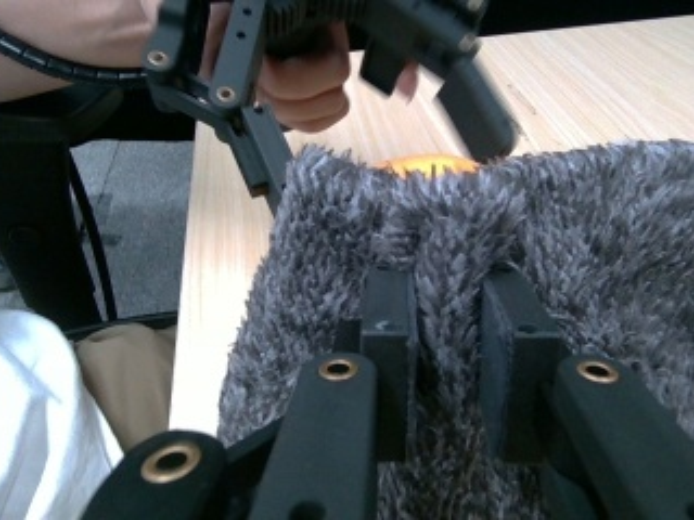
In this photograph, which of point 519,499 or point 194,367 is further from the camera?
point 194,367

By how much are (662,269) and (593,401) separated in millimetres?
49

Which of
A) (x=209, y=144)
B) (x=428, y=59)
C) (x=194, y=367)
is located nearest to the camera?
(x=428, y=59)

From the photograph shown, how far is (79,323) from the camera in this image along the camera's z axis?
21.10 inches

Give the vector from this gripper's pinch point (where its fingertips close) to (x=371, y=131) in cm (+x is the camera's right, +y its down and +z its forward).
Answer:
(0.2, -11.6, 28.1)

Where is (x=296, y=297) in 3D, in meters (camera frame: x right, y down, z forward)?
(-0.010, 0.008, 0.096)

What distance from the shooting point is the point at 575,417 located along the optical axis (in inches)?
2.37

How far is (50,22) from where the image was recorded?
26.5 cm

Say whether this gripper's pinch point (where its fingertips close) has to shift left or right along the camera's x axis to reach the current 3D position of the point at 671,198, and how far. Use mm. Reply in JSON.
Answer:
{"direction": "right", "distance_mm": 47}

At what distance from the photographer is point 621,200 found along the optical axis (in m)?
0.091

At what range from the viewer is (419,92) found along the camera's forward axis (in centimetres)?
43.2

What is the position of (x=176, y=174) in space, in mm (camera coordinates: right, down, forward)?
(-525, -268, 1523)

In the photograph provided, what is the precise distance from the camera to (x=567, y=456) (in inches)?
2.53

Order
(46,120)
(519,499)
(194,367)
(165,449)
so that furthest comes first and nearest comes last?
(46,120), (194,367), (519,499), (165,449)

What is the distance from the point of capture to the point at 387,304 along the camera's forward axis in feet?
0.268

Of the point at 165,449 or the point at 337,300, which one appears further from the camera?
the point at 337,300

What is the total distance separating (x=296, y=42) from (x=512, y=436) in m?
0.182

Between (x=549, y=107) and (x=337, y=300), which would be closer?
(x=337, y=300)

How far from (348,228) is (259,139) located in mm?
66

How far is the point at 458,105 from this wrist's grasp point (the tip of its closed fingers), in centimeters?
9.9

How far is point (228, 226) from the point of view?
321 mm

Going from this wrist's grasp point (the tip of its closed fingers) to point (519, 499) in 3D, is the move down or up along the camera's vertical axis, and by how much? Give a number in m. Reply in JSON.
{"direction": "down", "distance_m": 0.038}

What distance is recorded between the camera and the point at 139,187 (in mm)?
1491

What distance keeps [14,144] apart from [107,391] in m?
0.207

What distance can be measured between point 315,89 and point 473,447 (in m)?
0.173

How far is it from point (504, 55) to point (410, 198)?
464 mm

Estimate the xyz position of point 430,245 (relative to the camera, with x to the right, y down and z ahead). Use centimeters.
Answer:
(1.6, -0.3, 8.9)
